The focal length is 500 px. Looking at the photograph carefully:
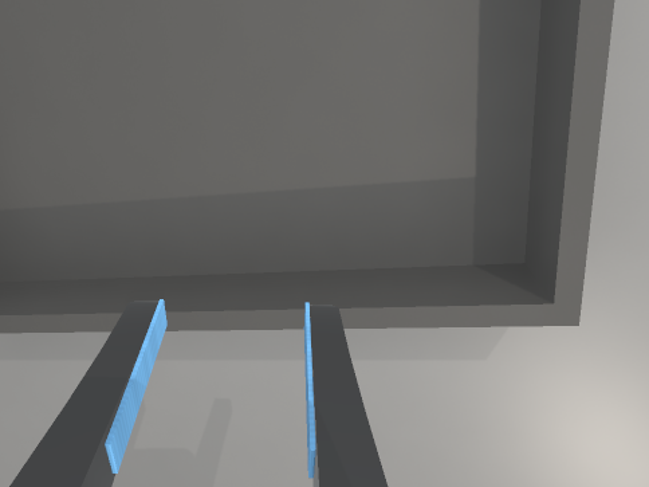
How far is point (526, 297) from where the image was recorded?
0.157m

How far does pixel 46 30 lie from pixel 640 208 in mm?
212

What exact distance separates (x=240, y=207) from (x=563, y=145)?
4.19 inches

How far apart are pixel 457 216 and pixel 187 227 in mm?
101

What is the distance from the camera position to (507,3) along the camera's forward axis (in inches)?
6.15

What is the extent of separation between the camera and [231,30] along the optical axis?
0.165 m

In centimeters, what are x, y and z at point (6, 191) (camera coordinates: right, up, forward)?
(-12.9, 2.1, 19.3)

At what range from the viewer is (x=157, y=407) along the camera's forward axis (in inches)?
8.89

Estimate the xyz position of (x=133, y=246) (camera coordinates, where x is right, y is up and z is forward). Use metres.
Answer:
(-0.077, -0.001, 0.196)

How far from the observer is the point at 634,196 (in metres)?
0.174

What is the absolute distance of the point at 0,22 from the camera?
0.562 feet

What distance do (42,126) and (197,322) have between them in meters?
0.097

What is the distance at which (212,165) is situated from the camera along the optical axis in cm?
18.1

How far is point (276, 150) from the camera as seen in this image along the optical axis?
0.582ft
